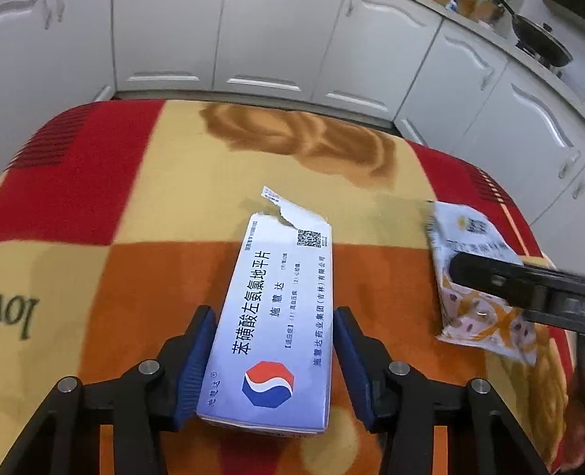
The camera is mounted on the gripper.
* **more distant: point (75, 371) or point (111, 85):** point (111, 85)
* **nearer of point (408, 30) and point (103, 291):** point (103, 291)
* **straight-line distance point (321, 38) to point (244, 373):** 125.3 cm
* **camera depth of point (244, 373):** 9.1 cm
